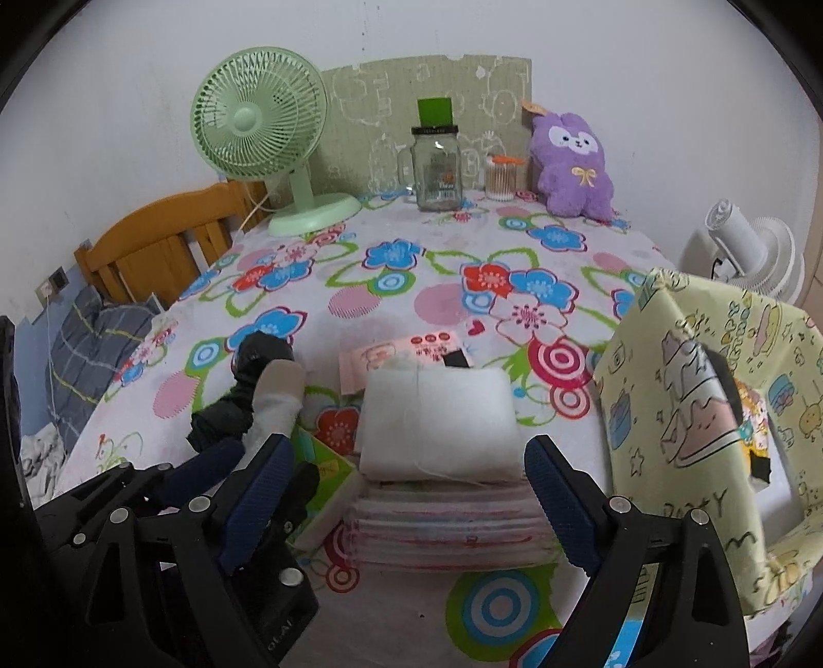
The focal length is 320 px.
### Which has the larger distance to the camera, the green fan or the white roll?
The green fan.

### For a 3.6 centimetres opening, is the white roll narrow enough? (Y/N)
N.

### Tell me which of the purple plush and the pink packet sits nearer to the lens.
The pink packet.

